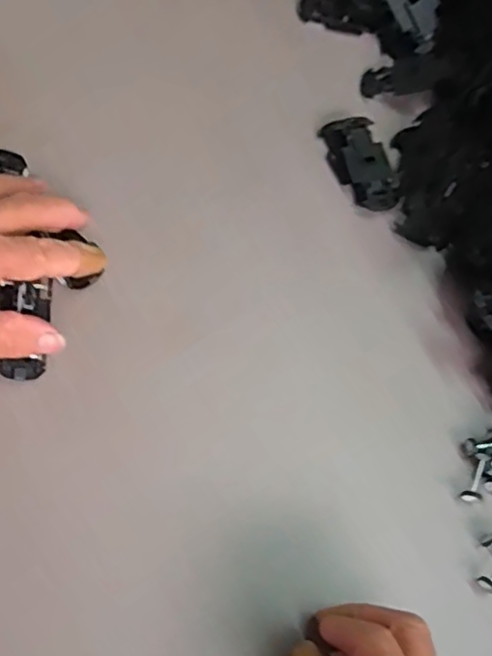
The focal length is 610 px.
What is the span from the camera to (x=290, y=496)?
33.9 centimetres

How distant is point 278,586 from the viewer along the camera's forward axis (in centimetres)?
30.8

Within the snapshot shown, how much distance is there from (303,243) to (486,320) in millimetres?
117

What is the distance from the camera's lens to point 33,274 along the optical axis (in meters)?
0.322

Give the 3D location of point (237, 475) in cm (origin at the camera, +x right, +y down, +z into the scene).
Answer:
(-0.5, 8.8, 34.6)

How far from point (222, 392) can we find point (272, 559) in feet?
0.339

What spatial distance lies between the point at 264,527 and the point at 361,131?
261 mm

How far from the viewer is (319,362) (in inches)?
14.94

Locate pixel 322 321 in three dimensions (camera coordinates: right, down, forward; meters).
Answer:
(0.045, 0.001, 0.392)

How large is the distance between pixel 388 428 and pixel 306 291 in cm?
9.8

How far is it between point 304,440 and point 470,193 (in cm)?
18.0

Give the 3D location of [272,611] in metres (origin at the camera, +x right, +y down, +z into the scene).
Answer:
(0.014, 0.150, 0.300)

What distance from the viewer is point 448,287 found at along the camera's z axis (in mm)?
414

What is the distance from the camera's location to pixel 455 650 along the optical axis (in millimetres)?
308

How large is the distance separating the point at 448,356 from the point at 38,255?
247 millimetres

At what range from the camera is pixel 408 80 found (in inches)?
18.30

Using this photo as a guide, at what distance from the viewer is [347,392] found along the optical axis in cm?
37.3

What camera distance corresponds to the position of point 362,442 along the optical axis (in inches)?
14.12
